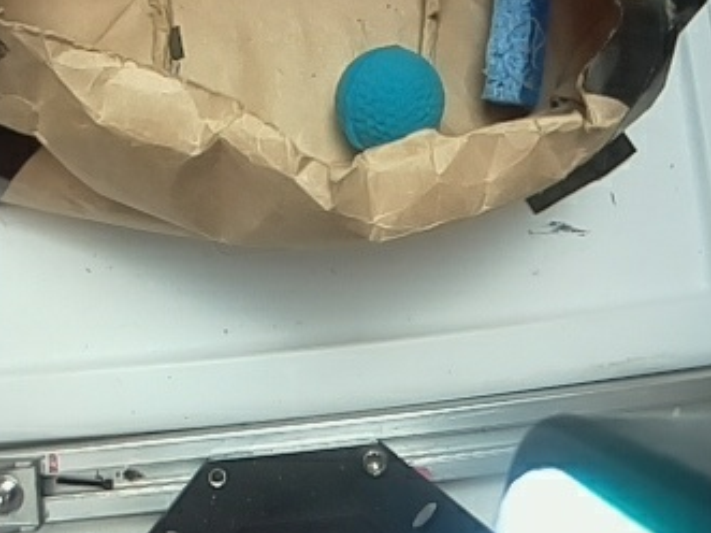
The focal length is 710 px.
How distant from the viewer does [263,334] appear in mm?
283

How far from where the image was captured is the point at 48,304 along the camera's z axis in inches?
10.54

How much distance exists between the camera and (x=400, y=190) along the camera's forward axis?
0.642ft

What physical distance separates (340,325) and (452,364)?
0.047 m

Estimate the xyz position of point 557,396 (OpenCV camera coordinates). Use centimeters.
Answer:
(8.1, 5.2, 30.4)

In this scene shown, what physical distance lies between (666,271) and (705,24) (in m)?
0.108

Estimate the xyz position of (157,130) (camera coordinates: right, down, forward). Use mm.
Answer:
(-50, -35, 177)

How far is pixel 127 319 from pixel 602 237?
196 mm

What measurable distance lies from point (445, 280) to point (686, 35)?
14.9cm

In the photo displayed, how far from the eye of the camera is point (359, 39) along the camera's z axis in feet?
0.976

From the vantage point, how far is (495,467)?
29.8 centimetres

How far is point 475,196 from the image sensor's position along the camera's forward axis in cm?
20.3

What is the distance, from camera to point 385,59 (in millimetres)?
270

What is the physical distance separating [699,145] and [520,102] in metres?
0.087

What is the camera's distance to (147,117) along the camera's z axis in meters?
0.177

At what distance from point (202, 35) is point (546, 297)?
0.177 meters

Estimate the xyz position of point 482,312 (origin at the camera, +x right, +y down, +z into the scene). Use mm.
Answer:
(51, 18, 299)

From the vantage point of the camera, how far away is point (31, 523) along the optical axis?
25.9cm
